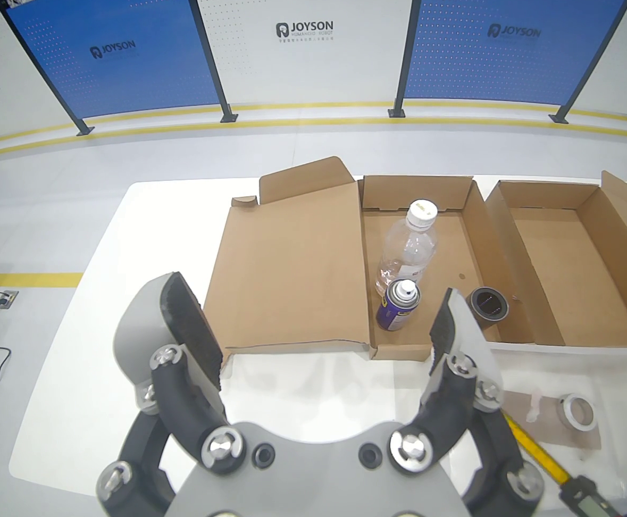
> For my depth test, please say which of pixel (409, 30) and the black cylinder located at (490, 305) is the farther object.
Pixel (409, 30)
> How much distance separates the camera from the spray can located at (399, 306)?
Roughly 0.312 m
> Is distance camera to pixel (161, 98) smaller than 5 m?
Yes
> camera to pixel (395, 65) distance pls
Roughly 1.997 m
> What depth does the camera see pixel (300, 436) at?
Roughly 0.318 m
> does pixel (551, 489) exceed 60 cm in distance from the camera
No
